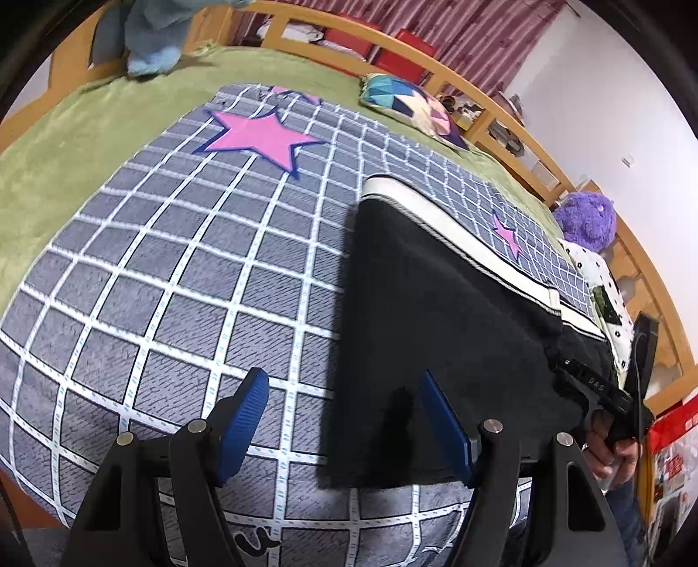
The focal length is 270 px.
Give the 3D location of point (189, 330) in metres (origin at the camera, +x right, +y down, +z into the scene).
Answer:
(-0.086, 0.015, 0.130)

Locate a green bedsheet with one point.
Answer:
[56, 148]

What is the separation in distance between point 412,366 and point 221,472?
124 mm

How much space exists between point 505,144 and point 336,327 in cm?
240.7

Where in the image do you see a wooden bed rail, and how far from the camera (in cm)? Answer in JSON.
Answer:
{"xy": [514, 127], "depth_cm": 81.6}

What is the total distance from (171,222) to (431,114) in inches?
30.88

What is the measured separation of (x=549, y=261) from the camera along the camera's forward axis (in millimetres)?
533

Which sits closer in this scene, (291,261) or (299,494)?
(299,494)

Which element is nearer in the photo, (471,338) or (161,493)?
(161,493)

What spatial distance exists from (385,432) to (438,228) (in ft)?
0.593

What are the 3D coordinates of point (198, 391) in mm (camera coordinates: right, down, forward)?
(-75, 45, 117)

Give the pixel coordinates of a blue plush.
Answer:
(148, 48)

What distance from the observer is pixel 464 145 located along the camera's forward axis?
2.176 ft

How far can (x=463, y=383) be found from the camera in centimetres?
16.8

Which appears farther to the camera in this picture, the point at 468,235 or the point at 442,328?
the point at 468,235

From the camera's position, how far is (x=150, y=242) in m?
0.145

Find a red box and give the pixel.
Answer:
(672, 454)

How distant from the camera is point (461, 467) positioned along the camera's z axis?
6.6 cm

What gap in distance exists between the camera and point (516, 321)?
0.234 meters

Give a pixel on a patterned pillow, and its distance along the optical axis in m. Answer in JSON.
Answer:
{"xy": [410, 105], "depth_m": 0.586}

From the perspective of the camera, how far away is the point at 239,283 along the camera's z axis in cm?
16.2

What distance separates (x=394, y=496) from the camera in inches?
5.01

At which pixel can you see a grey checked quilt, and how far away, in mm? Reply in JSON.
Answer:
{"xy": [174, 271], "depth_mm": 144}
